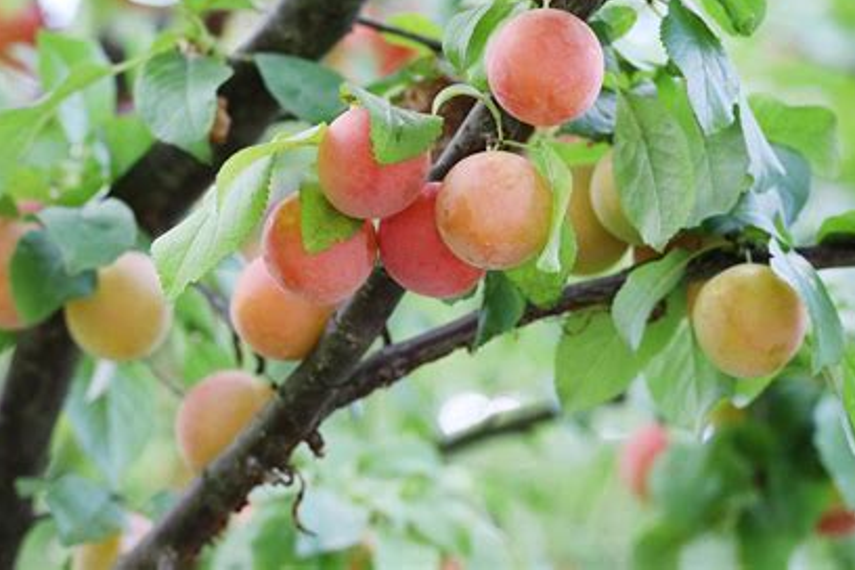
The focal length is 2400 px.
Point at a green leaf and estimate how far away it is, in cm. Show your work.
Location: (652, 168)
Endpoints: (640, 95), (665, 244)
Size in the image = sqrt((665 - 640)^2 + (244 - 95)^2) = 151 px
True size ≈ 4.4 cm
Distance = focal length * true size / size in the image = 2400 * 4.4 / 151 = 69.9 cm
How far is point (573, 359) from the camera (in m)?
0.803
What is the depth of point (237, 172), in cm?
65.6
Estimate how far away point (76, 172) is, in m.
0.900
